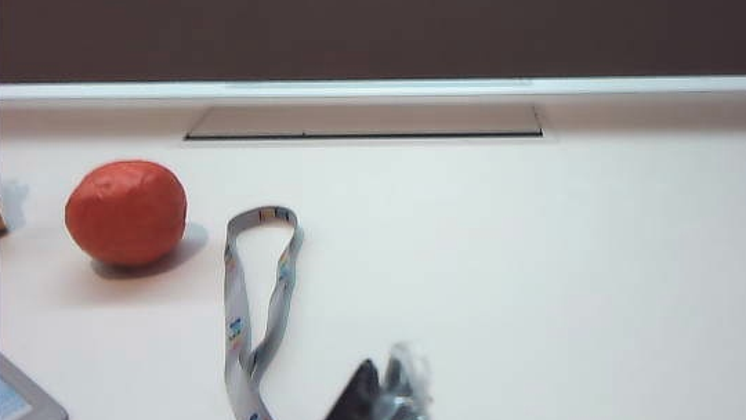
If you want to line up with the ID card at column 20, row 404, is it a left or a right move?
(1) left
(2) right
(1)
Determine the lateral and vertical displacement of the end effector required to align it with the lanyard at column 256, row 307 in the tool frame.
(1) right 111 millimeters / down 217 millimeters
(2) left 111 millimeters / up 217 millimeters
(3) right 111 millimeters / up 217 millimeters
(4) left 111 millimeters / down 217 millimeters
(4)
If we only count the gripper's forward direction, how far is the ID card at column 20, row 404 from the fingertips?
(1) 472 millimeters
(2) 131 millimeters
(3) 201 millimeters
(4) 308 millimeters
(2)
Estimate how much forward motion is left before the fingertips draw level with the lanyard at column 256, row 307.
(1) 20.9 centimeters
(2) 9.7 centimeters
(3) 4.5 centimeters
(1)
